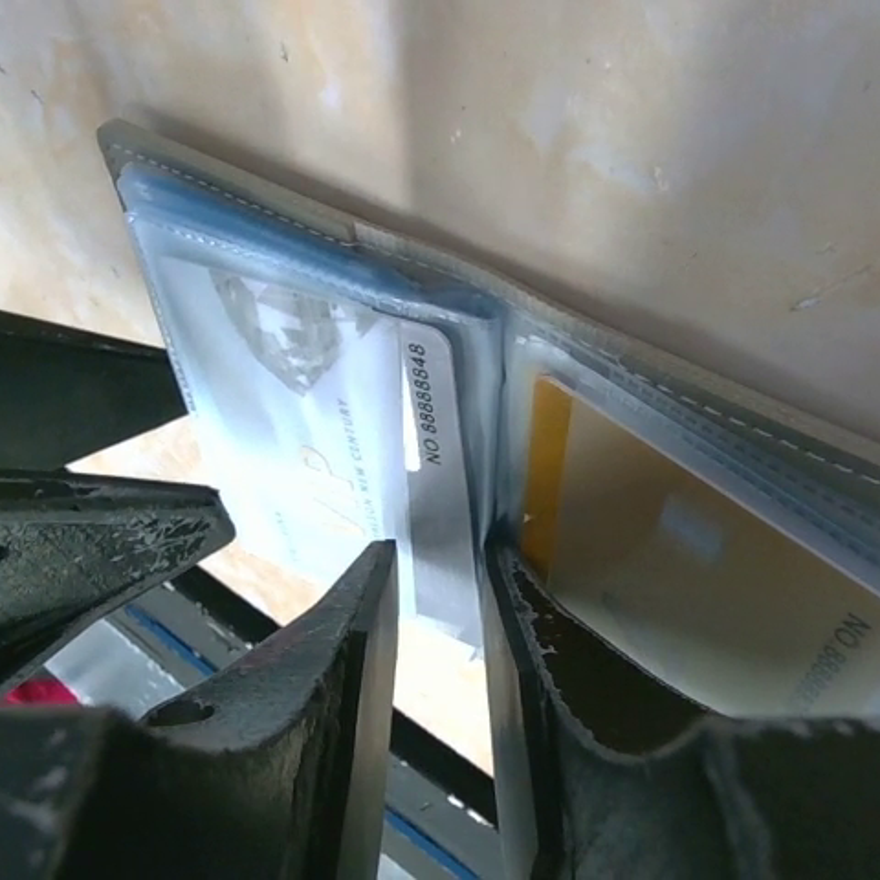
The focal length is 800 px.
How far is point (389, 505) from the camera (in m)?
0.14
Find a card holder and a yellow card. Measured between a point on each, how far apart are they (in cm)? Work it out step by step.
Card holder: at (814, 578), depth ≈ 10.2 cm
Yellow card: at (761, 631), depth ≈ 11.3 cm
Offset in the image plane ≈ 1.0 cm
Depth offset = 11.3 - 10.2 = 1.1 cm
Total distance = sqrt(offset in the image plane^2 + depth offset^2) = sqrt(1.0^2 + 1.1^2) = 1.5 cm
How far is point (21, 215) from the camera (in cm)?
19.6
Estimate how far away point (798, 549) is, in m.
0.10
